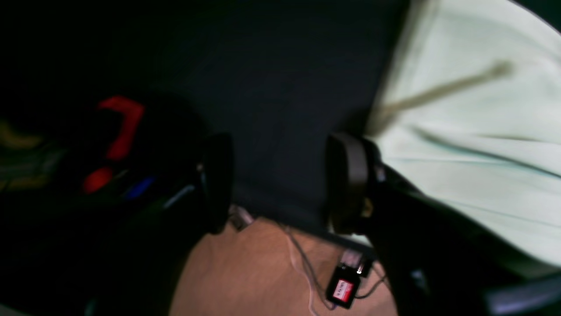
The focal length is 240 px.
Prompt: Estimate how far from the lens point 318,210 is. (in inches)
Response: Point 318,210 sits about 8.4 in away.

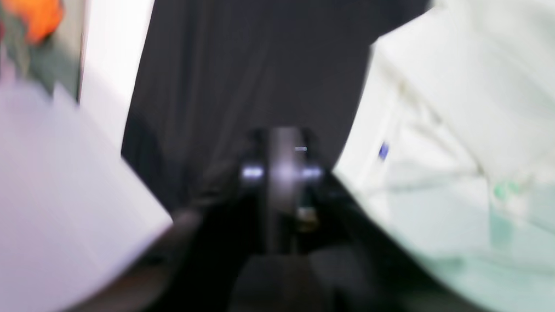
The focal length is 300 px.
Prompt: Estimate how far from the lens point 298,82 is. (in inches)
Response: Point 298,82 sits about 10.6 in away.

